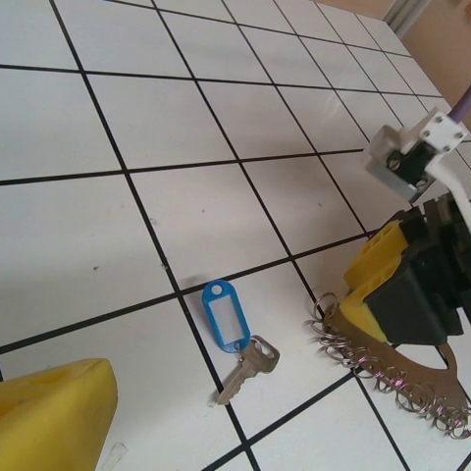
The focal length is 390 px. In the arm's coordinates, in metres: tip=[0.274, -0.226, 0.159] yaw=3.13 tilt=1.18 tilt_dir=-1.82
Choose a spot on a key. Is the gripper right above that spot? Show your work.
Key: pixel (261, 359)
Where the gripper would land: (148, 458)
Error right in the picture ≈ 0.059 m
Error up in the picture ≈ 0.062 m
Picture right, in the arm's axes = (cos(yaw), sin(yaw)) = (cos(3.13), sin(3.13)) = (-1.000, 0.012)
Picture up, in the arm's axes = (-sin(yaw), cos(yaw)) = (-0.012, -1.000)
Move = error right × picture right + error up × picture up = 0.059 × (-1.000, 0.012) + 0.062 × (-0.012, -1.000) = (-0.060, -0.061) m
Goal = tip + move = (0.274, -0.226) + (-0.060, -0.061) = (0.214, -0.287) m
Length of the move = √((-0.060)² + (-0.061)²) = 0.086 m
Lined up (within 0.02 m)? 0.086 ≥ 0.02, so no
